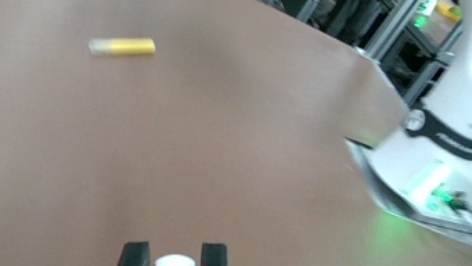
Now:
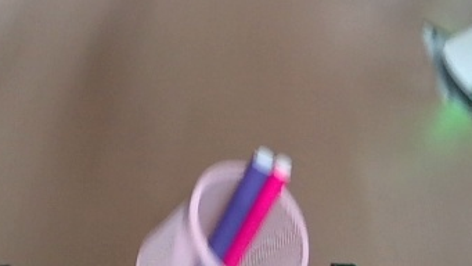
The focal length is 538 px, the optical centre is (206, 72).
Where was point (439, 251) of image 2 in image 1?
out of view
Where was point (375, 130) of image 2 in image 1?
[321, 251]
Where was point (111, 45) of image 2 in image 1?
[47, 204]
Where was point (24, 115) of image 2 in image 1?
out of view
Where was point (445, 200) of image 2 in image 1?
out of view
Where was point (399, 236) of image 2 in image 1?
out of view
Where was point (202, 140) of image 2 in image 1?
out of view
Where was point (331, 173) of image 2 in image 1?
out of view
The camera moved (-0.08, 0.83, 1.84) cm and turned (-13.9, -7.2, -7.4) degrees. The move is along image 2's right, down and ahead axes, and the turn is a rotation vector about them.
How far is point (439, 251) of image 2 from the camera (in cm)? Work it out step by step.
Same point in image 1: out of view, so can't triangulate
Estimated depth ≈ 58.7 cm
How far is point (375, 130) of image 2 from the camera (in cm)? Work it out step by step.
Same point in image 1: (321, 251)
Lens distortion: small
Corrected for the turn = (321, 251) rotated by (13.9, 7.2, 7.4) degrees = (370, 135)
Parallax in x = 370 − 375 = -5 px, too small to triangulate
Estimated depth ≈ 67.3 cm
